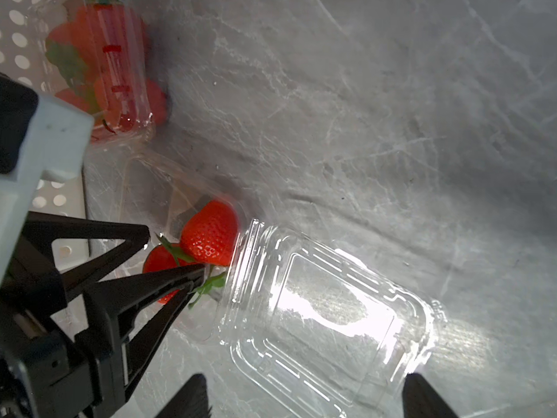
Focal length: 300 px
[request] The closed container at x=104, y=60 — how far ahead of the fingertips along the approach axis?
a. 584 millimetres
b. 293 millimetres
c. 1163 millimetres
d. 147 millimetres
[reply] d
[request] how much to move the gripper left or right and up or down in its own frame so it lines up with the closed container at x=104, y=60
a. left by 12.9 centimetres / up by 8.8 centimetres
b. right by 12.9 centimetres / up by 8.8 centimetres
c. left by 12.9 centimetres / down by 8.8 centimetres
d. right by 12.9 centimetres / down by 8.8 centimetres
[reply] a
